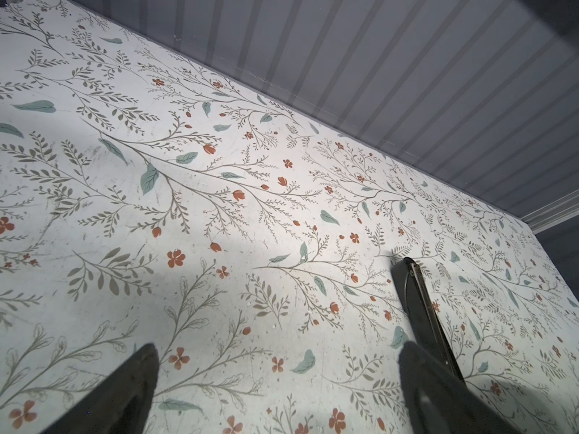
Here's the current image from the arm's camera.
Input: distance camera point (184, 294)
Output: Somewhere near 21.2 centimetres.
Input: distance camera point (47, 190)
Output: Somewhere near 20.4 centimetres.
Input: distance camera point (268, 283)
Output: Somewhere near 25.5 centimetres.
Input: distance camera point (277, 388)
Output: Somewhere near 20.7 centimetres.
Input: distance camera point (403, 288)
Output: Somewhere near 32.6 centimetres.
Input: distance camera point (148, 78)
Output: Somewhere near 33.5 centimetres.
